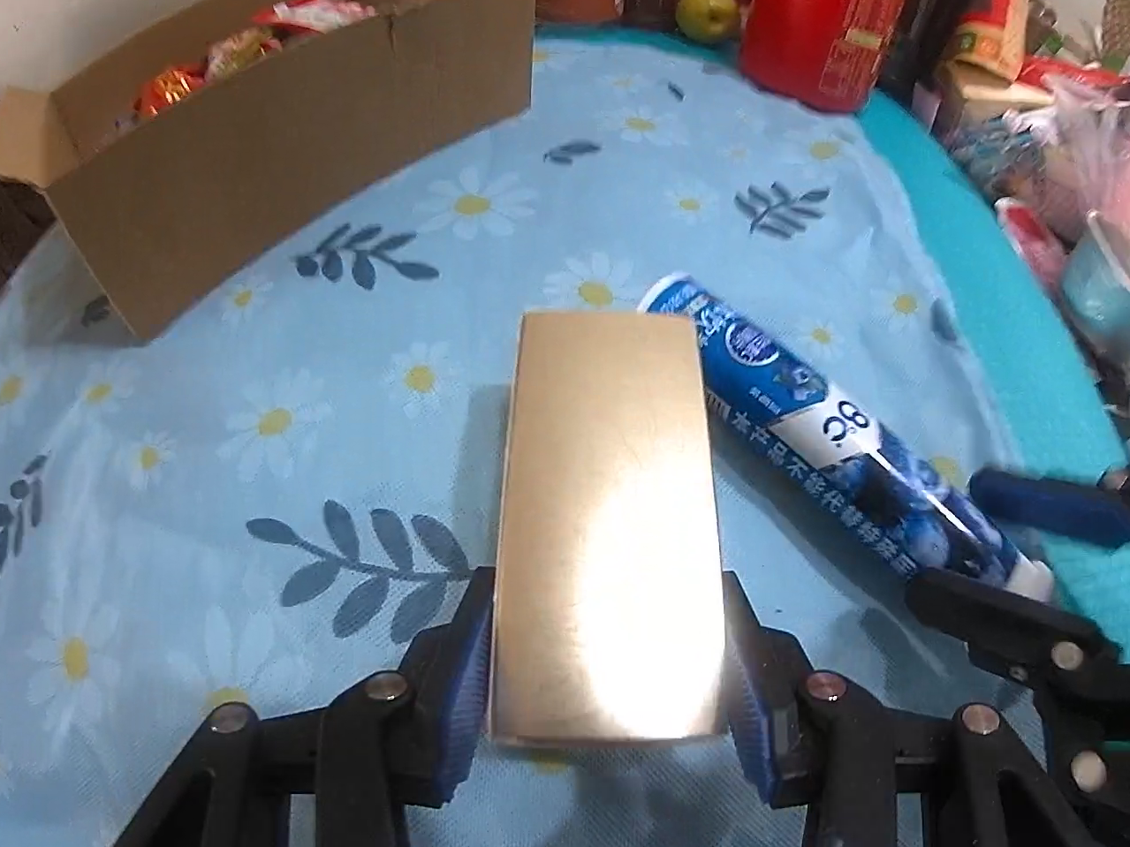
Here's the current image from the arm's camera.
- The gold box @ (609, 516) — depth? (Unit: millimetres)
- About 97 millimetres.
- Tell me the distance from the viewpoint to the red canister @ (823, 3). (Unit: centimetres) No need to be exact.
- It's 23 centimetres away.
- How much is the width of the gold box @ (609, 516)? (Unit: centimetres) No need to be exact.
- I'd put it at 4 centimetres.
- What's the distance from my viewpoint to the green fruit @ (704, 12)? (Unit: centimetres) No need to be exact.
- It's roughly 32 centimetres from the lens.
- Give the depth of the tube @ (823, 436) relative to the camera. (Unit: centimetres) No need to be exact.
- Looks like 13 centimetres.
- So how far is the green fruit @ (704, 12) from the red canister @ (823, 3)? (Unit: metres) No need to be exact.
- 0.12 metres or so.
